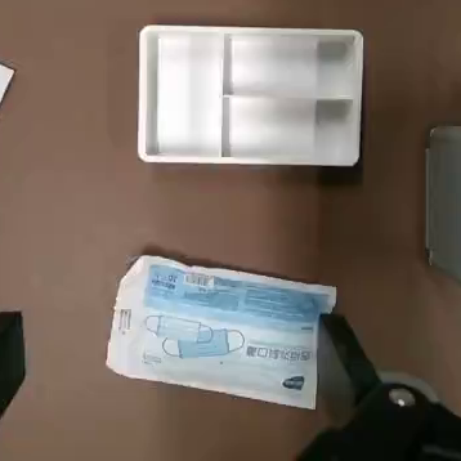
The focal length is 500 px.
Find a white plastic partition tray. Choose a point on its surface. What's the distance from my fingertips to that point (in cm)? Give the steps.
Where the fingertips would meet: at (174, 321), depth ~ 15.6 cm
White plastic partition tray: at (228, 94), depth ~ 56.0 cm
Ahead = object depth - fingertip depth = 56.0 - 15.6 = 40.4 cm
Right of the fingertips ~ 4.0 cm
Down from the fingertips ~ -12.3 cm
Straight-line distance = sqrt(ahead**2 + right**2 + down**2) = sqrt(40.4**2 + 4.0**2 + (-12.3)**2) = 42.4 cm
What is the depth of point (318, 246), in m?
0.571
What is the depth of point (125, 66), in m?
0.562
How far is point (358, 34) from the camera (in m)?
0.533
